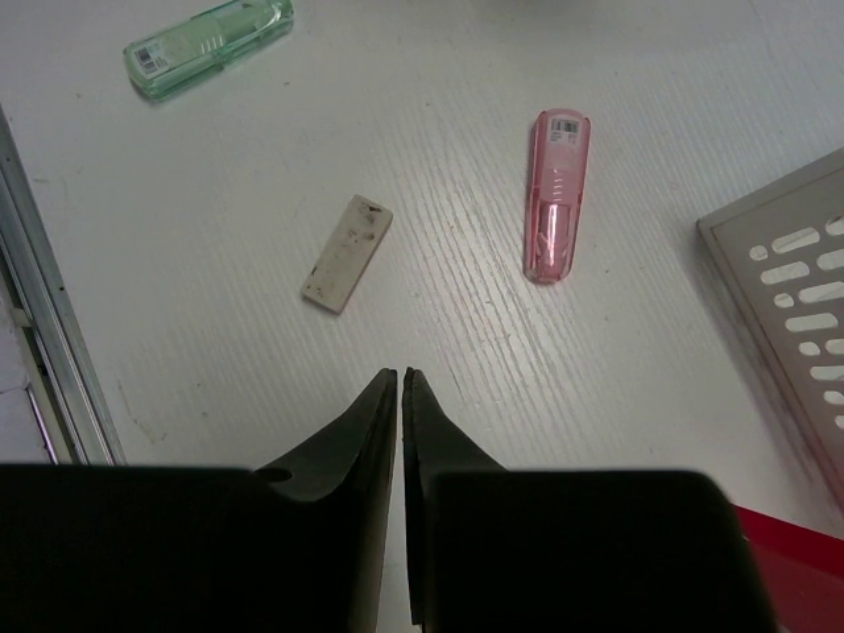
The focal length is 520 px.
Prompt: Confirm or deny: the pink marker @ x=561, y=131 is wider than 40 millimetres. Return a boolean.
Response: false

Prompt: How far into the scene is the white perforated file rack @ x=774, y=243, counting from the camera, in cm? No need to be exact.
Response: Approximately 22 centimetres.

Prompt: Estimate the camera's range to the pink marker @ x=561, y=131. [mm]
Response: 248 millimetres, roughly.

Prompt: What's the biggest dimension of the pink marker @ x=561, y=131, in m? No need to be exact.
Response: About 0.08 metres, I think.

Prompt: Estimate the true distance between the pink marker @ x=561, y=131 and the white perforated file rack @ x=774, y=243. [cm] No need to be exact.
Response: Best guess: 11 centimetres.

